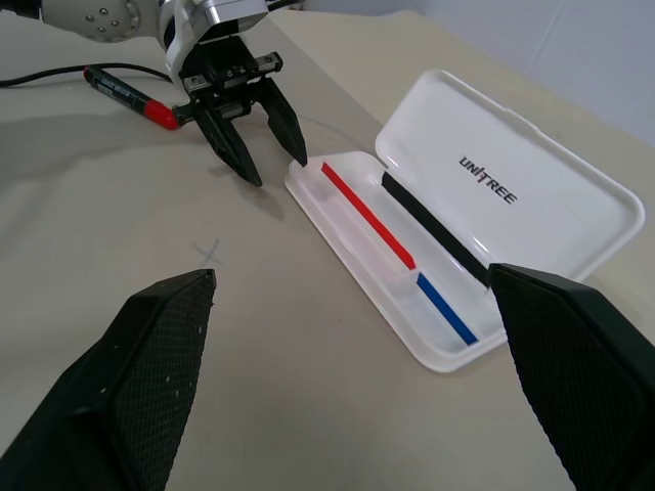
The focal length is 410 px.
[INFO] viewer distance to the surface at (x=393, y=292): 259mm
[INFO] sensor-to-surface at (x=508, y=329) distance: 93mm
[INFO] camera range to the surface at (x=30, y=238): 236mm
[INFO] depth of the surface at (x=281, y=107): 317mm
[INFO] viewer distance to the surface at (x=386, y=253): 286mm
[INFO] closer one (the surface at (x=113, y=389), the surface at (x=402, y=172)): the surface at (x=113, y=389)
